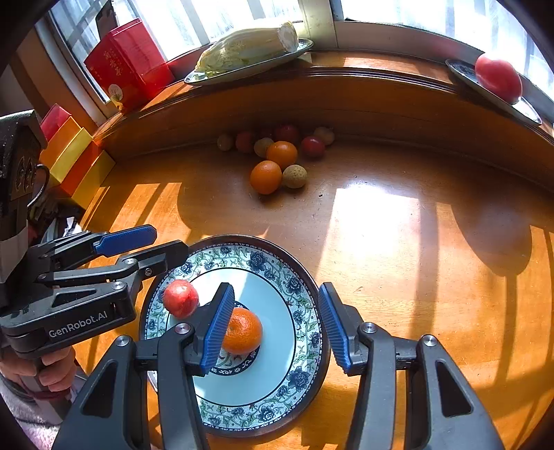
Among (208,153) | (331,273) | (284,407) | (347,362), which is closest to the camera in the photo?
(347,362)

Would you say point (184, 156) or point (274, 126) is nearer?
point (274, 126)

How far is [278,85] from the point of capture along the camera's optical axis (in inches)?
8.00

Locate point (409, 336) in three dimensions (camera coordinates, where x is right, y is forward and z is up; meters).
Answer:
(0.103, 0.129, -0.081)

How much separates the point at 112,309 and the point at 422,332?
20.4 cm

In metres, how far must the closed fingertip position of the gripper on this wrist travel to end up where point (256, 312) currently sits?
0.049

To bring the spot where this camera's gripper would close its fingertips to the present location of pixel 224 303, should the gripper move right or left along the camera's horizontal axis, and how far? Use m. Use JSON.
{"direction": "left", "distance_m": 0.027}

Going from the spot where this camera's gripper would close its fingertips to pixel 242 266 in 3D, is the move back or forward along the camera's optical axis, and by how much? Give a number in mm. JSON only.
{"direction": "forward", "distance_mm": 56}

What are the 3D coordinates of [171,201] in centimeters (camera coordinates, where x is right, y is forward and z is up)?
(-14.6, 26.7, 4.2)

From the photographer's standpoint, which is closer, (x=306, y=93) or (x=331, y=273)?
(x=331, y=273)

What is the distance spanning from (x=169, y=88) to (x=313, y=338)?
448mm

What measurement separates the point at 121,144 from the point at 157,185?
0.716 ft

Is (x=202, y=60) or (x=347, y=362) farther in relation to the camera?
(x=202, y=60)

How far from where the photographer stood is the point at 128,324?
0.629 ft

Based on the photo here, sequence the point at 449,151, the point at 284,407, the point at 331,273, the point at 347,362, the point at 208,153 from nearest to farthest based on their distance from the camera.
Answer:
the point at 347,362
the point at 284,407
the point at 331,273
the point at 449,151
the point at 208,153

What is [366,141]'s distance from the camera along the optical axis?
0.234m

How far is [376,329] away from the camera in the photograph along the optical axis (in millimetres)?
75

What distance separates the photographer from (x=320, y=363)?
12.3cm

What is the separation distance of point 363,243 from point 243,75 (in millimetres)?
207

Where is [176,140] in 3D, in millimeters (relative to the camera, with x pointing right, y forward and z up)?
(-180, 322, 163)

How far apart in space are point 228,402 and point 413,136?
33.7 centimetres

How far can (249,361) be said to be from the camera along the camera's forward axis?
0.477ft

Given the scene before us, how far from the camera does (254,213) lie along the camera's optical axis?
221 millimetres

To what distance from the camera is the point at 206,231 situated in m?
0.224

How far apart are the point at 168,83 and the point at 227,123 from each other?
22.2cm

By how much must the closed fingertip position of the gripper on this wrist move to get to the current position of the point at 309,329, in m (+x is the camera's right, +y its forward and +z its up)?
(0.022, 0.014, -0.034)

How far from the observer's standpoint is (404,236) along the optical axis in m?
0.169
